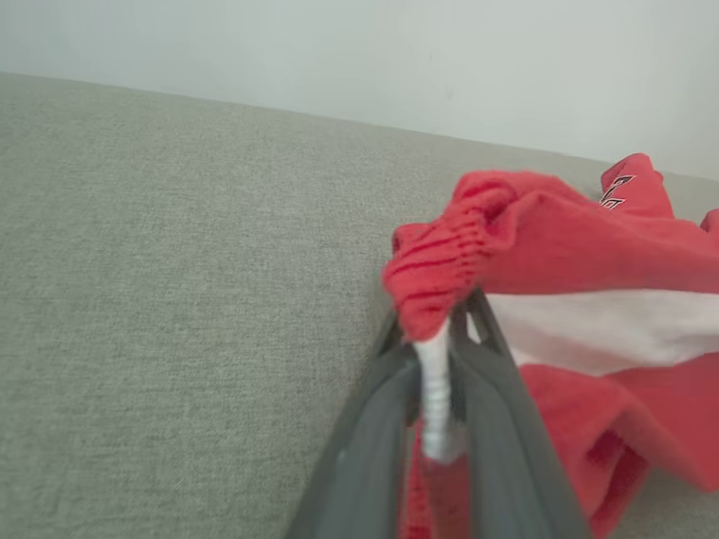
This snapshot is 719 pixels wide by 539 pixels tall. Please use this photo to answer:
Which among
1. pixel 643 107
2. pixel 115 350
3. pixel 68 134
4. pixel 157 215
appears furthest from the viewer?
pixel 643 107

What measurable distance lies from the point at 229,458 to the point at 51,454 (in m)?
0.05

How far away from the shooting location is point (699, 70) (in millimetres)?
597

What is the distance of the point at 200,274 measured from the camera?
0.22 meters

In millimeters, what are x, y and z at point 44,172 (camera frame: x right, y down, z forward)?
(-164, -51, 265)

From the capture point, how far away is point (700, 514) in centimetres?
17.0

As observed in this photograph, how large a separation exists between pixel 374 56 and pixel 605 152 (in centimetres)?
38.0

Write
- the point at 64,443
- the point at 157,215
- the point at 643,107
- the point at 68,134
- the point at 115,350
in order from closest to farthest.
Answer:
1. the point at 64,443
2. the point at 115,350
3. the point at 157,215
4. the point at 68,134
5. the point at 643,107

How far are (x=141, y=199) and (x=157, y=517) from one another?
0.543 feet

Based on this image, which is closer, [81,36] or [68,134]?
[68,134]

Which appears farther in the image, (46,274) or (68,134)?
(68,134)

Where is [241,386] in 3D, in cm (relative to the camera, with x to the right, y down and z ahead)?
(-4.4, 4.4, 18.3)

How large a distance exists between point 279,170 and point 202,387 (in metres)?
0.17

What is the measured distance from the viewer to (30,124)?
1.006 ft

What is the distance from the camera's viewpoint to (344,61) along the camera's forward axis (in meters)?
0.55

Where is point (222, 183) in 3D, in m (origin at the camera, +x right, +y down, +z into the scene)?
(-0.078, -0.050, 0.283)

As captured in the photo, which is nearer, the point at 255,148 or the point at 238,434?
the point at 238,434

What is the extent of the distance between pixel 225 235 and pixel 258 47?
37.6 cm

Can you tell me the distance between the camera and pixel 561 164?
1.429ft

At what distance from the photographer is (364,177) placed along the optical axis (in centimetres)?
32.0

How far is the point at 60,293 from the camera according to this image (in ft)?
0.67

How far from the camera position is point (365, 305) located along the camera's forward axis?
0.729ft

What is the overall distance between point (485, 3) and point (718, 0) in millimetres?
336
